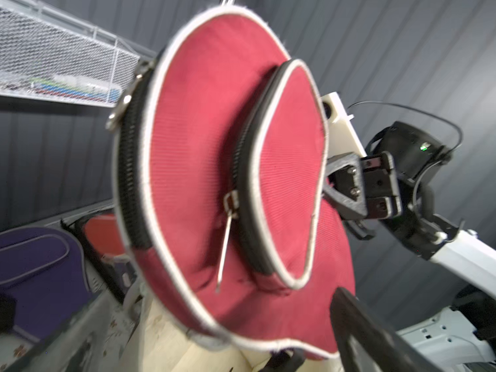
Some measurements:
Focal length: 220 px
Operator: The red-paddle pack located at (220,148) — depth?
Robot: Roughly 10.4 cm.
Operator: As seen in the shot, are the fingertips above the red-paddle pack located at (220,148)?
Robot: No.
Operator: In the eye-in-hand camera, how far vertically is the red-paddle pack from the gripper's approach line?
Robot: 5.1 cm up.
